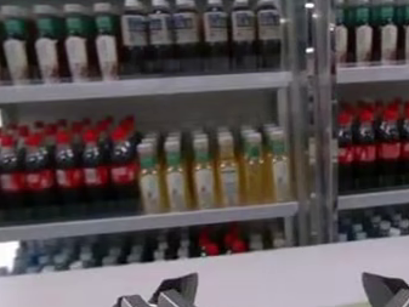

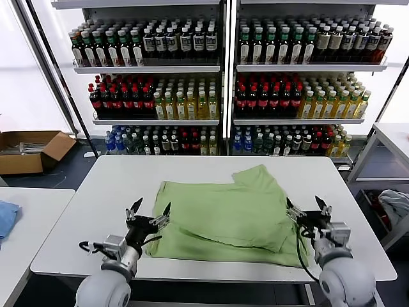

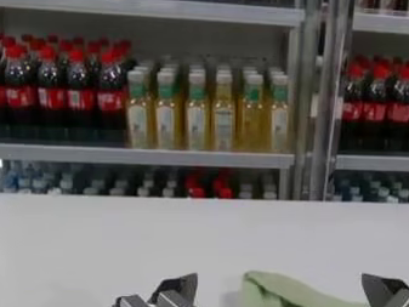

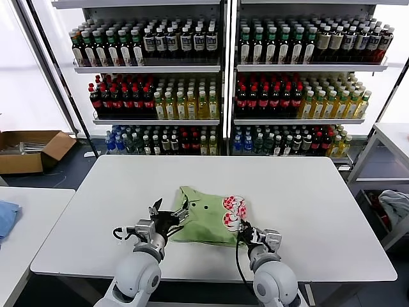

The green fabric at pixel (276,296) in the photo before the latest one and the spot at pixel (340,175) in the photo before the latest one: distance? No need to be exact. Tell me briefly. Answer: ~1003 millimetres
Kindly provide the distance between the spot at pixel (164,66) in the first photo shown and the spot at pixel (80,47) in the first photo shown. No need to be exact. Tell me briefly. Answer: Approximately 213 millimetres.
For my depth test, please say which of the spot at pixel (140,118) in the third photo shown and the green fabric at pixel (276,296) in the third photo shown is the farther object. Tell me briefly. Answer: That would be the spot at pixel (140,118) in the third photo shown.
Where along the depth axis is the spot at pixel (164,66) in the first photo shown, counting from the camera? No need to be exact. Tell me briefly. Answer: I'd say 1119 millimetres.
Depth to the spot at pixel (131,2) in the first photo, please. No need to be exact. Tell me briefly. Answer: About 1101 millimetres from the camera.
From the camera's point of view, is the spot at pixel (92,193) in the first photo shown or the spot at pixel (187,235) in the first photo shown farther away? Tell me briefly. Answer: It's the spot at pixel (187,235) in the first photo shown.
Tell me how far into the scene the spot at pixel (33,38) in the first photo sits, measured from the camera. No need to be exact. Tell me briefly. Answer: Around 1116 millimetres.
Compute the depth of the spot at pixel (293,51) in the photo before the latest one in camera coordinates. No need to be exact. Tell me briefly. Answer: It's about 1274 millimetres away.
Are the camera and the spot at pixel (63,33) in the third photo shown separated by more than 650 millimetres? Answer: yes
